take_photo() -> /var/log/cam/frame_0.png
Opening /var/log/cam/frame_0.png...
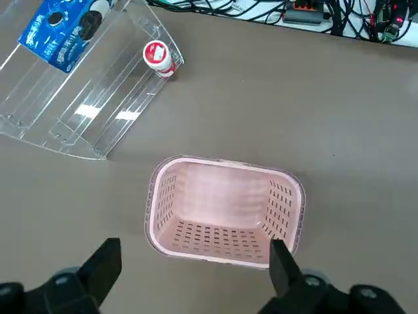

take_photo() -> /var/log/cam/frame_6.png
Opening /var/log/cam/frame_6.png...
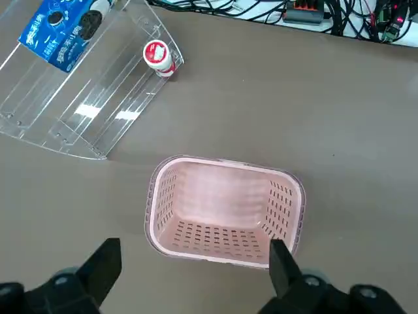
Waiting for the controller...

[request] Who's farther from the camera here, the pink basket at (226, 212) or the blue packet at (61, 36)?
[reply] the pink basket
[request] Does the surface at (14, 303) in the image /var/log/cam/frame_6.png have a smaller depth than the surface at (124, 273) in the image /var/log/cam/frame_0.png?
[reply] yep
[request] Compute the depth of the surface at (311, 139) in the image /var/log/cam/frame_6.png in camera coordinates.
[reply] 65.3 centimetres
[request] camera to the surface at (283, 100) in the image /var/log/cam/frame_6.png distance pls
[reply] 64.6 centimetres
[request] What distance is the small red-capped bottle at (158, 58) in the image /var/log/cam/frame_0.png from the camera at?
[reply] 52.0 centimetres
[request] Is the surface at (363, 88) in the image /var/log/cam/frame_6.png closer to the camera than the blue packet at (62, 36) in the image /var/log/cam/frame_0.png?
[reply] nope
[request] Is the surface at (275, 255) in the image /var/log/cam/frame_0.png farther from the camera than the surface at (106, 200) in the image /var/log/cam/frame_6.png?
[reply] nope
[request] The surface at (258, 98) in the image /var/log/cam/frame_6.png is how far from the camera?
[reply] 64.5 centimetres
